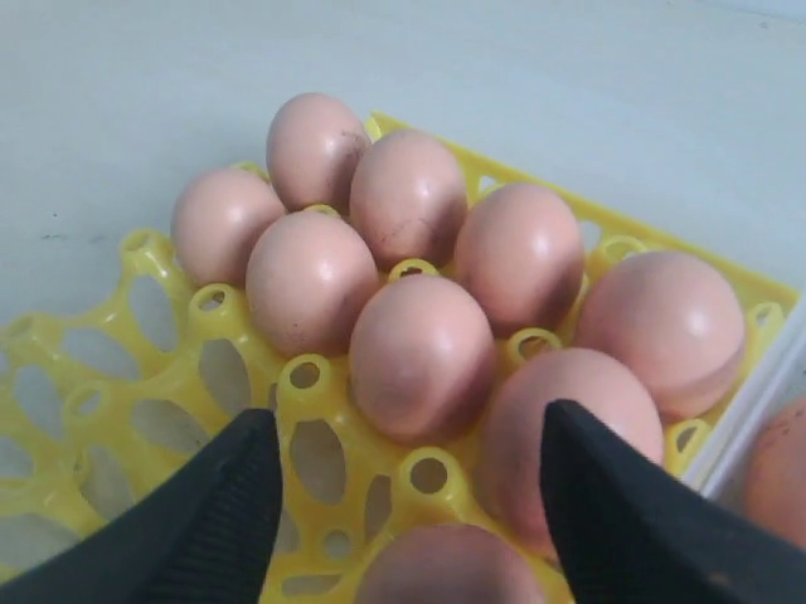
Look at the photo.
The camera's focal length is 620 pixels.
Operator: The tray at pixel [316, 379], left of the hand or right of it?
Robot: left
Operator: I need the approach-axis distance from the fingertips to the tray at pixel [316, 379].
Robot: 59 mm
